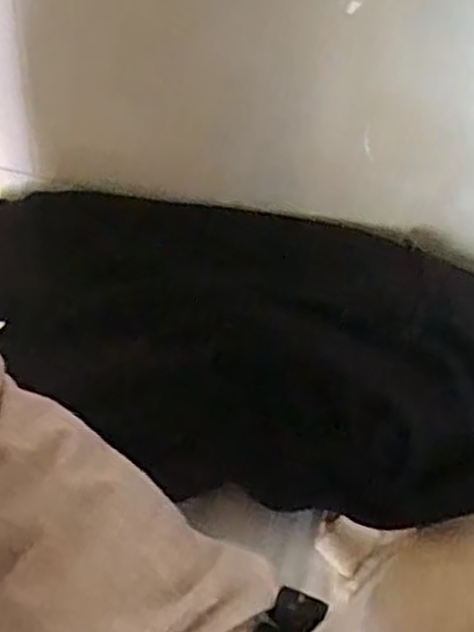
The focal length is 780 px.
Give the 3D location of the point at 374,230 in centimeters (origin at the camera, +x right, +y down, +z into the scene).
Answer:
(9.2, -5.7, 52.1)

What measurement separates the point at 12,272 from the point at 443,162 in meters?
0.305

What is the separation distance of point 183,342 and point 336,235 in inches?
4.89

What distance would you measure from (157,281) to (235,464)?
0.132m

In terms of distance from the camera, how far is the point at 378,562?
1.601 feet

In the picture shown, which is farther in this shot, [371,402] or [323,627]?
[371,402]

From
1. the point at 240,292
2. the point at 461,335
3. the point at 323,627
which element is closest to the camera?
the point at 323,627

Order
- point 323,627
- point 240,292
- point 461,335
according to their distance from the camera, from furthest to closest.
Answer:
point 240,292 > point 461,335 > point 323,627

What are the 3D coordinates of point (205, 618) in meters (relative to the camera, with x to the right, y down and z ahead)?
(-0.012, 0.119, 0.319)

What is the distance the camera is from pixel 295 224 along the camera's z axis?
526 millimetres

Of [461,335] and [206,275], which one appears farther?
[206,275]

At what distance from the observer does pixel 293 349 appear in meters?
0.502

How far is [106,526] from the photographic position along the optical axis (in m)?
0.321

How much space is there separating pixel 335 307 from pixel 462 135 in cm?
14.0

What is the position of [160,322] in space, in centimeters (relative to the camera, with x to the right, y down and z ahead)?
(-5.1, 0.4, 53.1)

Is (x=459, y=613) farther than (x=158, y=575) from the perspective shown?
Yes

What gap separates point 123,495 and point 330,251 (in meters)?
0.232

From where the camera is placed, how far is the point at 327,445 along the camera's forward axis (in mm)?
502

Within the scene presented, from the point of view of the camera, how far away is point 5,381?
1.106 feet

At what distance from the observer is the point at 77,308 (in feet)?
1.786

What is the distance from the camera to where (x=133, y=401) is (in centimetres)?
53.6

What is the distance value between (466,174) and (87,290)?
269 mm

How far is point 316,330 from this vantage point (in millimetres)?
491
